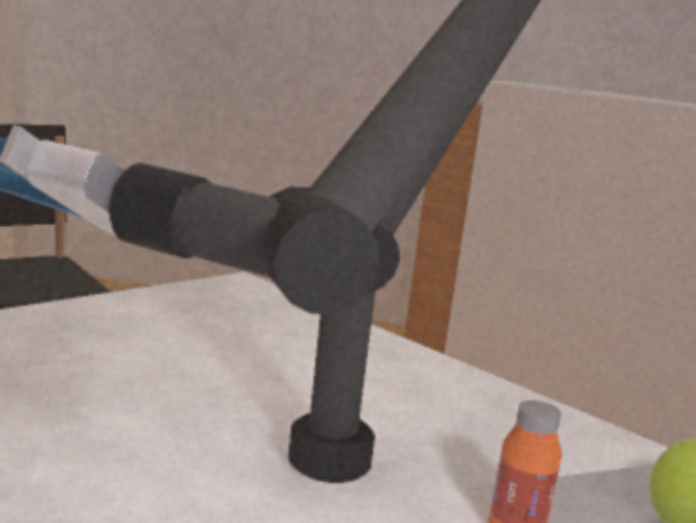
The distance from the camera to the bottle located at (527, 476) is six hundred nine millimetres.
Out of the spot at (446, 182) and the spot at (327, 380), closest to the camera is the spot at (327, 380).
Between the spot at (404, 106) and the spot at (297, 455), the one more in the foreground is the spot at (404, 106).
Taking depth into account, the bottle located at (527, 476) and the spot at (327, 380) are one hundred seventy millimetres apart.
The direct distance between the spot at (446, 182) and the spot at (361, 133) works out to two thousand four hundred thirty-eight millimetres.
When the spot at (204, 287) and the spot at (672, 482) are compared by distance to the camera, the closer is the spot at (672, 482).
